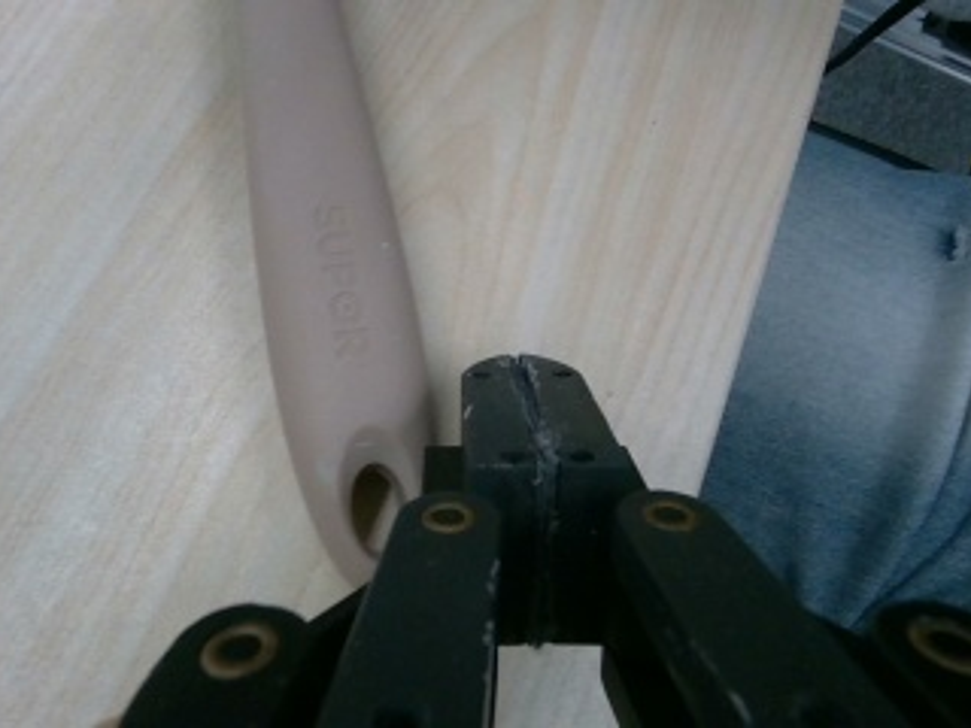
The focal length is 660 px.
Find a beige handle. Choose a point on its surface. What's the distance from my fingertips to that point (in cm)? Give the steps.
Where the fingertips would meet: at (524, 401), depth ≈ 11.2 cm
Beige handle: at (344, 350), depth ≈ 10.6 cm
Forward = object depth − fingertip depth = 10.6 − 11.2 = -0.6 cm
Right of the fingertips ≈ -2.9 cm
Down from the fingertips ≈ -0.9 cm
Total distance = √(forward² + right² + down²) = √((-0.6)² + (-2.9)² + (-0.9)²) = 3.1 cm
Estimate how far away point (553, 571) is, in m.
0.078
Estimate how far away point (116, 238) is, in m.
0.115
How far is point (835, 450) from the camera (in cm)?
19.9
